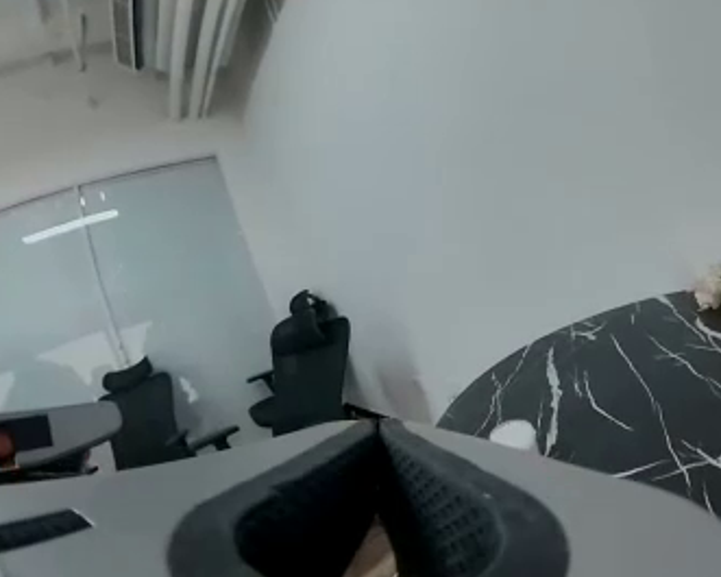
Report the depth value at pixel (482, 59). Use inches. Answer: Approx. 32.6 inches
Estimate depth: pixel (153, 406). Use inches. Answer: Approx. 73.3 inches
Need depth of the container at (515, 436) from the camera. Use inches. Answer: Approx. 15.9 inches
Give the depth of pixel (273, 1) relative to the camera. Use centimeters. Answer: Approx. 159.2 centimeters
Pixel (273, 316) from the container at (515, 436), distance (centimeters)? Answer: Approx. 233.2 centimeters
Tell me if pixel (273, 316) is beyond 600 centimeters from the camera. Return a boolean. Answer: False
